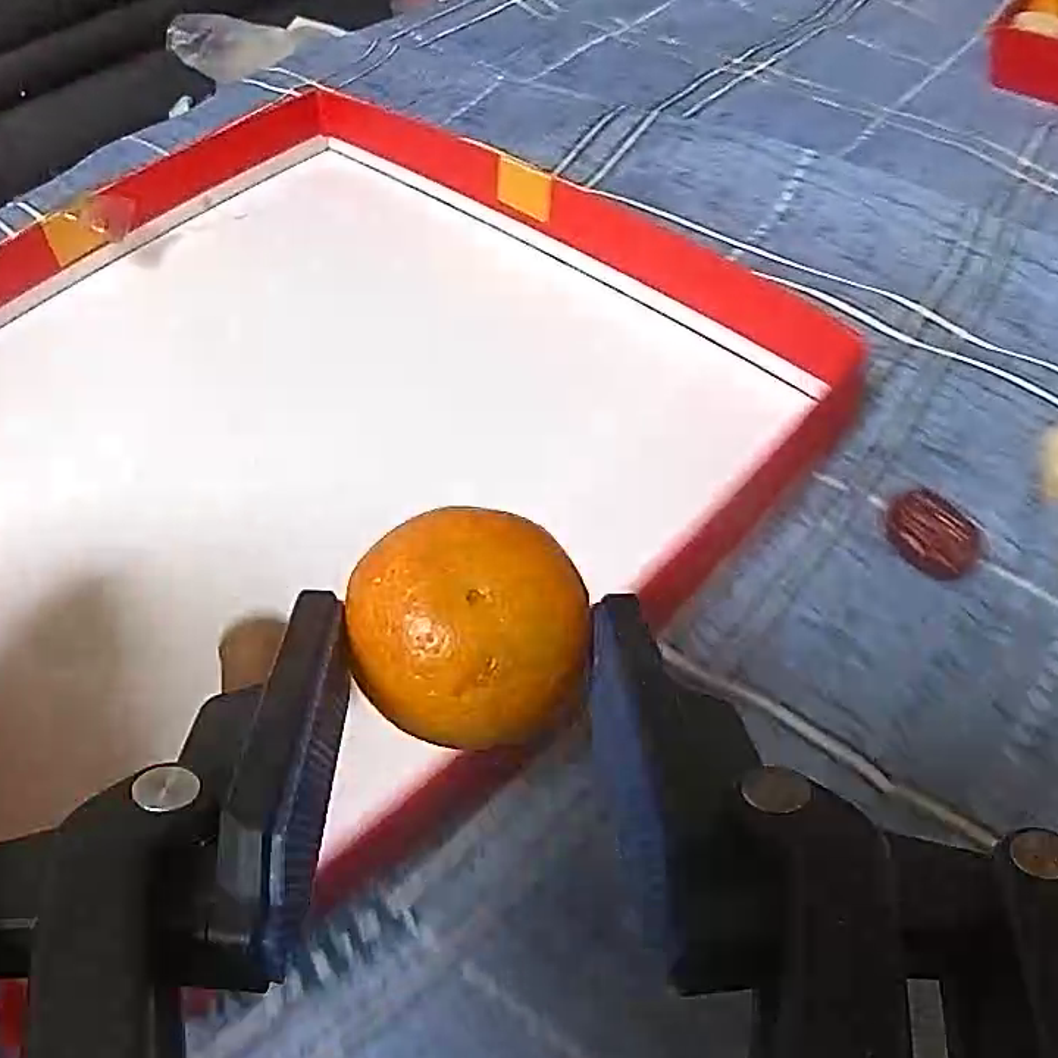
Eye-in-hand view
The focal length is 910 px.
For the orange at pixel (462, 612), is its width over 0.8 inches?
yes

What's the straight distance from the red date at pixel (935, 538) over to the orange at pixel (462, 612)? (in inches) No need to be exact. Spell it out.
six inches

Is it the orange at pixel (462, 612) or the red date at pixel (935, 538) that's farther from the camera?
the red date

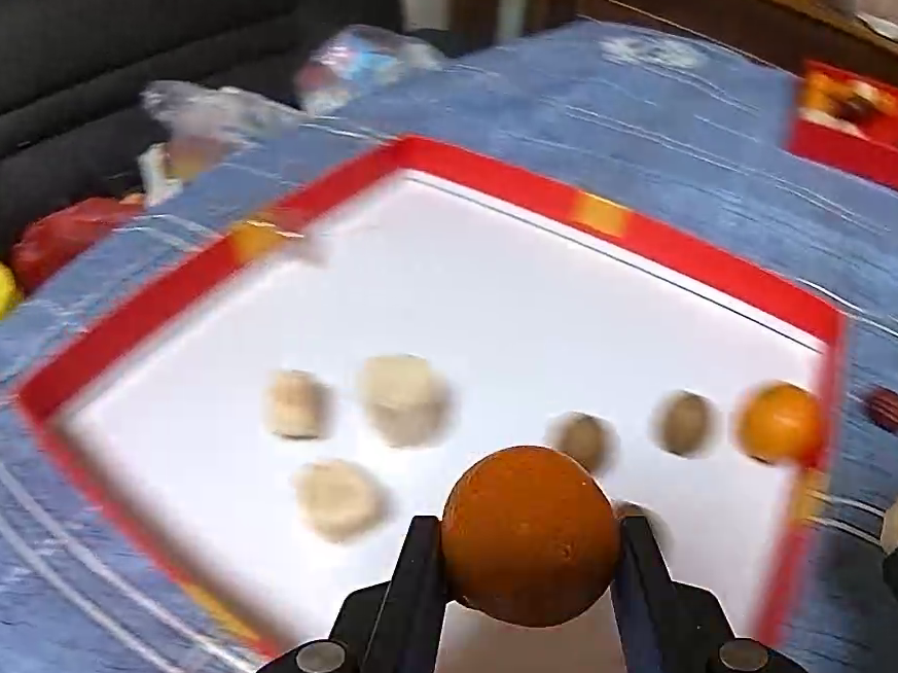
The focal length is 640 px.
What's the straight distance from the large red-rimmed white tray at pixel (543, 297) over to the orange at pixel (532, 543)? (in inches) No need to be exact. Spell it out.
eight inches

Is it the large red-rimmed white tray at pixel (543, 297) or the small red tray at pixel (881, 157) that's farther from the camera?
the small red tray

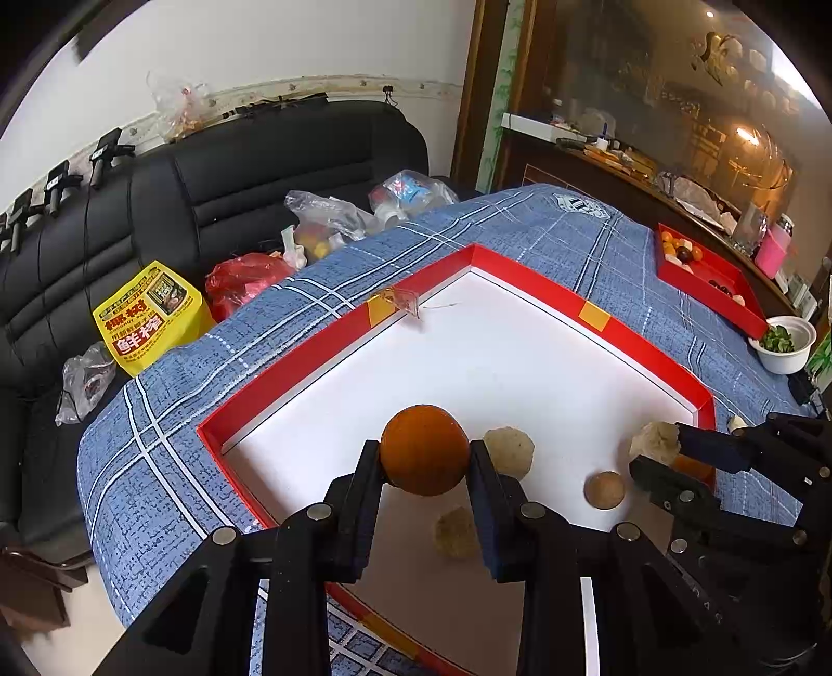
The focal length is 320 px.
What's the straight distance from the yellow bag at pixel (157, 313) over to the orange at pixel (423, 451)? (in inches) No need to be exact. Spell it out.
twenty-seven inches

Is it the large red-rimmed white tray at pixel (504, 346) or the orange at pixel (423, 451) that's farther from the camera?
the large red-rimmed white tray

